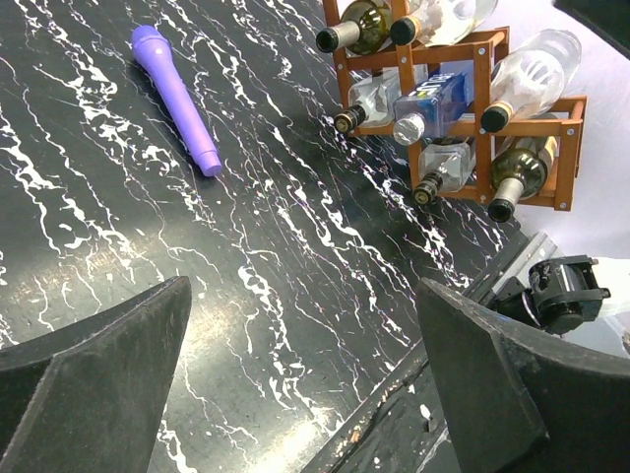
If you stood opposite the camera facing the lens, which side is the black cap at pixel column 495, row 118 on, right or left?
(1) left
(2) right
(1)
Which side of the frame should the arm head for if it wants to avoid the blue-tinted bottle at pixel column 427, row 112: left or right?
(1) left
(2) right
(1)
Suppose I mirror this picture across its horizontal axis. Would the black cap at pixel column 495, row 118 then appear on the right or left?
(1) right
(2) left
(1)
